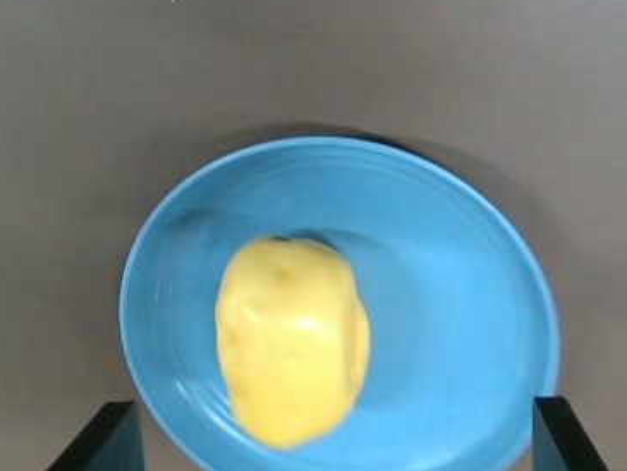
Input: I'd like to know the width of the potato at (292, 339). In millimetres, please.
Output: My estimate is 67 millimetres.
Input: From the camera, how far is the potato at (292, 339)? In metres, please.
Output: Depth: 0.266 metres.
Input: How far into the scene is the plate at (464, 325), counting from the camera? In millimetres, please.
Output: I'd say 309 millimetres.
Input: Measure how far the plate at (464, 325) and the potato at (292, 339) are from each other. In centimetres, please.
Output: Somewhere around 8.6 centimetres.
